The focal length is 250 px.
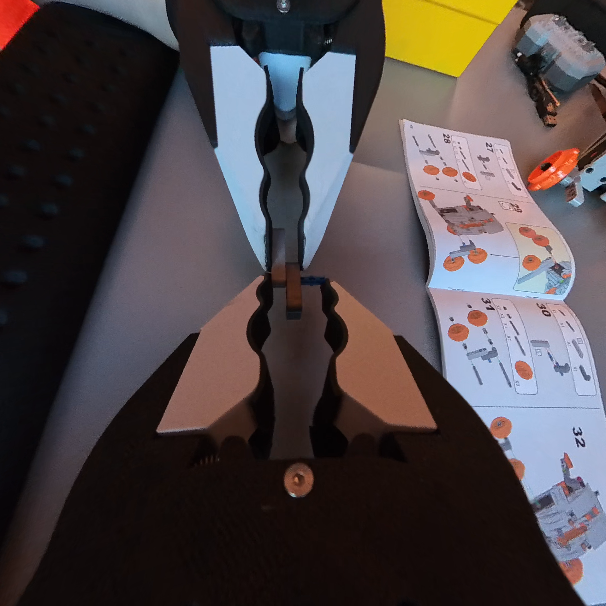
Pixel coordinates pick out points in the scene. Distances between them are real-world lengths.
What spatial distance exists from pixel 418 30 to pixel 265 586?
41.3 centimetres

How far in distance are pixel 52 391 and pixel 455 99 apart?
1.423ft

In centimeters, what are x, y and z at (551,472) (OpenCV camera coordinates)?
(15.8, 10.8, 16.1)

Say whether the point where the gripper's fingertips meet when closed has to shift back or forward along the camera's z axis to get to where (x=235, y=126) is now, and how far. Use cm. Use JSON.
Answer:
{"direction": "back", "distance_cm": 3.3}

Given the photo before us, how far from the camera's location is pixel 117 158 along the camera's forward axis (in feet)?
0.551

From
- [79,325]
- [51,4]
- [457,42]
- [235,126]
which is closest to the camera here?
[235,126]

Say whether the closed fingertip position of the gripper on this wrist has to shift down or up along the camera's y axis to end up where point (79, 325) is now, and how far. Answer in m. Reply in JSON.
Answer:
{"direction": "down", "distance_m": 0.026}

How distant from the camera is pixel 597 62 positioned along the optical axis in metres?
0.305

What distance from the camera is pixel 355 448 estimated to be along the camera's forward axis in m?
0.058

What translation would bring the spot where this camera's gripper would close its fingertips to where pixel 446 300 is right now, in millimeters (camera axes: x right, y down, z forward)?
(108, 12, 35)

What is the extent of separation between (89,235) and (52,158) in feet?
0.175

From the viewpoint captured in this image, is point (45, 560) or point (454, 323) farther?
point (454, 323)

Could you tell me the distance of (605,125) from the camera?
0.323m

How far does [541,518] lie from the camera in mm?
151

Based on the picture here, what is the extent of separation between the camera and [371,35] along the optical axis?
11.5 centimetres

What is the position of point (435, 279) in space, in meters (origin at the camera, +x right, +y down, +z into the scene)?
(0.100, -0.018, 0.191)

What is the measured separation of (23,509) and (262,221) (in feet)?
0.563

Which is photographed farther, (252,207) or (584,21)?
(584,21)

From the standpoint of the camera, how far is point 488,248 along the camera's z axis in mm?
196

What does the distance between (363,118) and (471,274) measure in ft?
0.457

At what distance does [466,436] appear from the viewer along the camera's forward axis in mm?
61

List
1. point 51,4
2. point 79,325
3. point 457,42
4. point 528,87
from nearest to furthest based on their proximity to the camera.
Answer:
point 79,325 → point 51,4 → point 457,42 → point 528,87

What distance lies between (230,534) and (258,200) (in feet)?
0.408

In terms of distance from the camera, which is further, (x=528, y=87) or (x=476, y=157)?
(x=528, y=87)

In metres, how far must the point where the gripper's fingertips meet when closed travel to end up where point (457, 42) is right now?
0.327

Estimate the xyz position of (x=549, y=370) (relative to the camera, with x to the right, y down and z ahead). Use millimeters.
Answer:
(177, 48, 182)

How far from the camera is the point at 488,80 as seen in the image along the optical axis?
0.311 m
